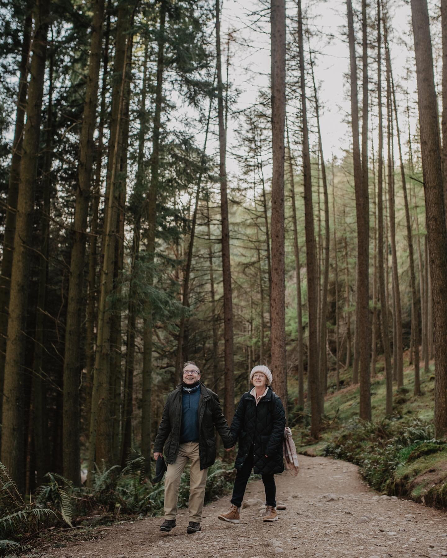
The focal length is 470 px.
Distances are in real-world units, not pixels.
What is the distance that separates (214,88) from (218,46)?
3.96 meters

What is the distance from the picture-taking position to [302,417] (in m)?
23.0

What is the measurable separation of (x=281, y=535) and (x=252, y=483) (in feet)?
17.3

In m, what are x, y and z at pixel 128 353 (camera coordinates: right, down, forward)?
(-3.03, 2.38, 15.03)

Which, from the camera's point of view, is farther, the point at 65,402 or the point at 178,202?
the point at 178,202

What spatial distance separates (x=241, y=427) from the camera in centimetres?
596

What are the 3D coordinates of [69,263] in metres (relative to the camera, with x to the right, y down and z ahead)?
(-5.00, -0.52, 15.22)

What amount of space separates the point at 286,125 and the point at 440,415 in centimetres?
1325

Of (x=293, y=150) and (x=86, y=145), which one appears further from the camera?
(x=293, y=150)

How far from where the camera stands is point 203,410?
5.74 meters

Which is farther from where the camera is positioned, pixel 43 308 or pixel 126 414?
pixel 126 414

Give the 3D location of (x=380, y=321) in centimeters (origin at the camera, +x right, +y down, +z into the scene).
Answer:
(1093, 294, 3275)

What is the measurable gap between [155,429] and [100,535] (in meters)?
19.6

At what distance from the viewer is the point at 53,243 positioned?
15195 millimetres

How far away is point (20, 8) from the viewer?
406 inches

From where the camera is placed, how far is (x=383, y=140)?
2127cm

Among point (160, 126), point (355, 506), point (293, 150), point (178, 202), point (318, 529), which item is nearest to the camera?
point (318, 529)

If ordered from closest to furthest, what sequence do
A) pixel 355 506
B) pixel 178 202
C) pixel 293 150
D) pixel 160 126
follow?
pixel 355 506 < pixel 160 126 < pixel 178 202 < pixel 293 150

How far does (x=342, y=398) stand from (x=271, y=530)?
2188 centimetres

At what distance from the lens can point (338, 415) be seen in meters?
21.4

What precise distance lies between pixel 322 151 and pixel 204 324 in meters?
9.84

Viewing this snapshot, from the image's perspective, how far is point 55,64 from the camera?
1319 centimetres

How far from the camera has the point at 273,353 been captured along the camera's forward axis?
1039 centimetres
